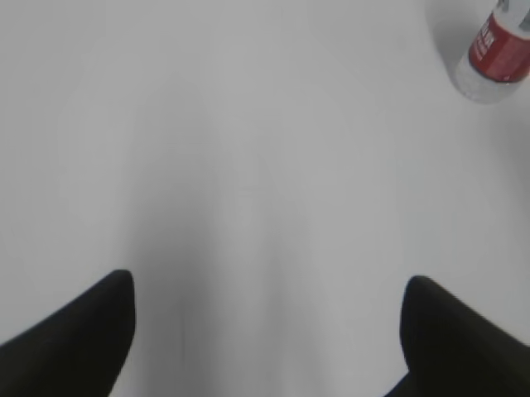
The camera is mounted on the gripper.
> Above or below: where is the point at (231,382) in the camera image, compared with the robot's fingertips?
below
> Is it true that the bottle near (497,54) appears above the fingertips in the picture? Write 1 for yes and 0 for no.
1
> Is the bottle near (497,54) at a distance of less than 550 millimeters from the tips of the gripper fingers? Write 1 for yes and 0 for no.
1
